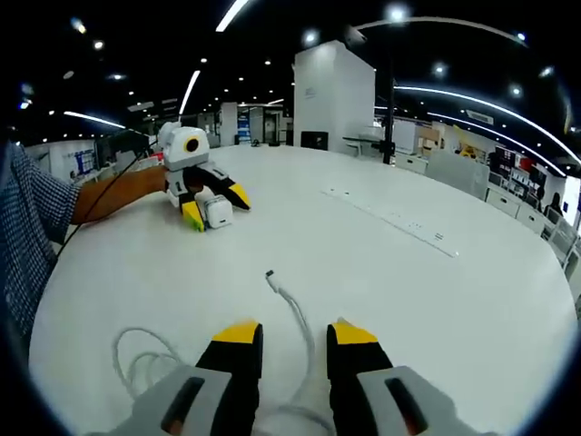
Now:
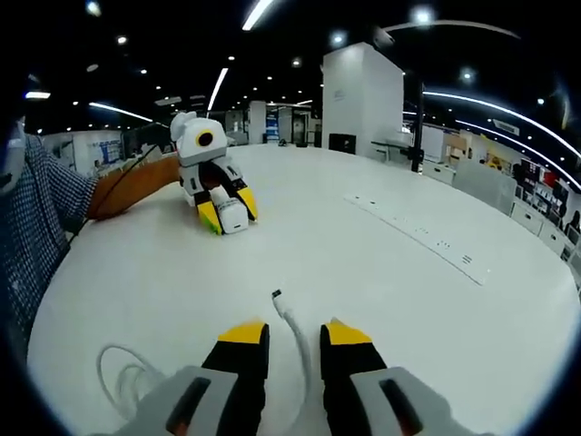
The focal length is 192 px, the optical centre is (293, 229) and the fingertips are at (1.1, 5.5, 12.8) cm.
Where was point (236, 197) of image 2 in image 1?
[222, 194]
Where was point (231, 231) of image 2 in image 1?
[217, 225]
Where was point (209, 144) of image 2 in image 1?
[195, 150]
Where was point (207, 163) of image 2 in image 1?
[192, 167]
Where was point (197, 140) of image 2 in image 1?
[185, 146]
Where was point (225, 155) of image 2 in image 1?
[208, 160]
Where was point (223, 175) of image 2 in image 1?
[210, 177]
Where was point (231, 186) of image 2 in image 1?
[219, 185]
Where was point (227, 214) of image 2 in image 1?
[213, 210]
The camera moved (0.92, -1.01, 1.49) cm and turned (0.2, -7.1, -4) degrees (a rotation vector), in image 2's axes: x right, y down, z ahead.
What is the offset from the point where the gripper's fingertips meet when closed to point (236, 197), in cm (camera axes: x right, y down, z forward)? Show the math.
Match in image 1: (222, 194)
Lens distortion: too large to triangulate
Depth by eye ≈ 26.9 cm
Right of the camera ≈ -8.3 cm
Down from the camera ≈ -4.7 cm
From the fingertips = (right, down, depth) − fingertips = (-8.3, -4.7, 26.9) − (1.1, 5.5, 12.8) = (-9.4, -10.2, 14.1) cm
Between the fingers? no
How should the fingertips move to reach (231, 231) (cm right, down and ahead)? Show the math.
Match in image 1: (217, 225)
Lens distortion: too large to triangulate
Depth by eye ≈ 23.9 cm
Right of the camera ≈ -7.9 cm
Down from the camera ≈ 0.2 cm
From the fingertips = (right, down, depth) − fingertips = (-7.9, 0.2, 23.9) − (1.1, 5.5, 12.8) = (-9.0, -5.3, 11.1) cm
Between the fingers? no
